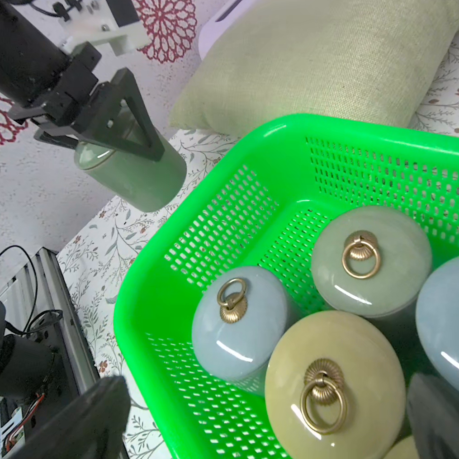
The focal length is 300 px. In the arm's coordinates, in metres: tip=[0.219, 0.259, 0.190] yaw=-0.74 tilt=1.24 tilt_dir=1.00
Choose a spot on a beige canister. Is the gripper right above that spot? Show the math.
Beige canister: at (336, 394)
Where the gripper would land: (342, 440)
Error right in the picture ≈ 0.001 m
Error up in the picture ≈ 0.018 m
Picture right, in the arm's axes = (cos(yaw), sin(yaw)) = (cos(-0.74), sin(-0.74)) = (0.738, -0.674)
Picture up, in the arm's axes = (-sin(yaw), cos(yaw)) = (0.674, 0.738)
Move = error right × picture right + error up × picture up = 0.001 × (0.738, -0.674) + 0.018 × (0.674, 0.738) = (0.013, 0.013) m
Goal = tip + move = (0.219, 0.259) + (0.013, 0.013) = (0.232, 0.272) m
Length of the move = √(0.013² + 0.013²) = 0.018 m
Lined up (within 0.02 m)? 0.018 < 0.02, so yes
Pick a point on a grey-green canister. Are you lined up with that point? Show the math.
Grey-green canister: at (370, 260)
Where the gripper would land: (342, 440)
Error right in the picture ≈ 0.034 m
Error up in the picture ≈ 0.089 m
Picture right, in the arm's axes = (cos(yaw), sin(yaw)) = (cos(-0.74), sin(-0.74)) = (0.738, -0.674)
Picture up, in the arm's axes = (-sin(yaw), cos(yaw)) = (0.674, 0.738)
Move = error right × picture right + error up × picture up = 0.034 × (0.738, -0.674) + 0.089 × (0.674, 0.738) = (0.085, 0.043) m
Goal = tip + move = (0.219, 0.259) + (0.085, 0.043) = (0.304, 0.302) m
Length of the move = √(0.085² + 0.043²) = 0.095 m
Lined up (within 0.02 m)? 0.095 ≥ 0.02, so no
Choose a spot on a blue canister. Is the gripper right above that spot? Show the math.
Blue canister: at (242, 328)
Where the gripper would land: (342, 440)
Error right in the picture ≈ -0.061 m
Error up in the picture ≈ 0.065 m
Picture right, in the arm's axes = (cos(yaw), sin(yaw)) = (cos(-0.74), sin(-0.74)) = (0.738, -0.674)
Picture up, in the arm's axes = (-sin(yaw), cos(yaw)) = (0.674, 0.738)
Move = error right × picture right + error up × picture up = -0.061 × (0.738, -0.674) + 0.065 × (0.674, 0.738) = (-0.001, 0.089) m
Goal = tip + move = (0.219, 0.259) + (-0.001, 0.089) = (0.218, 0.348) m
Length of the move = √((-0.001)² + 0.089²) = 0.089 m
Lined up (within 0.02 m)? 0.089 ≥ 0.02, so no
